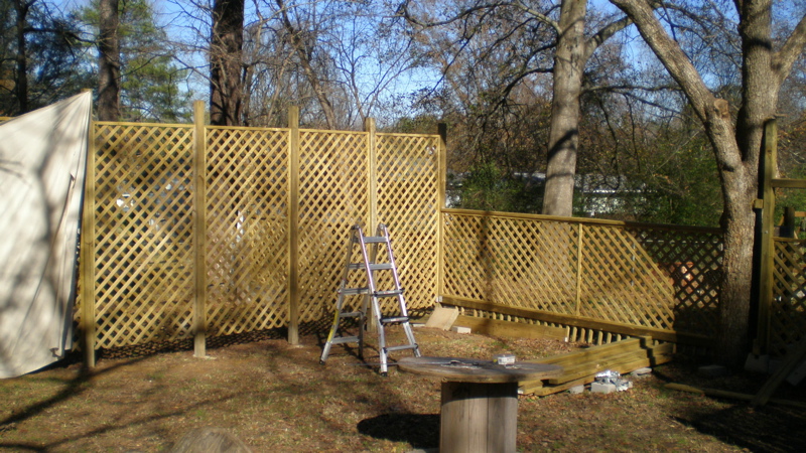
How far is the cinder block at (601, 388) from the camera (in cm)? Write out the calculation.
Edge pixels: (590, 387), (616, 389)
Real size ≈ 21.0 cm
Size in the image = √((616 - 590)² + (389 - 387)²) = 26 px
Focal length ≈ 690 px
Distance = focal length · real size / size in the image = 690 · 21.0 / 26 = 557.3 cm
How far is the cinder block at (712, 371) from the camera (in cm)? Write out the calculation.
Edge pixels: (697, 372), (727, 369)
Real size ≈ 25.2 cm
Size in the image = √((727 - 697)² + (372 - 369)²) = 30 px
Distance = focal length · real size / size in the image = 690 · 25.2 / 30 = 579.6 cm
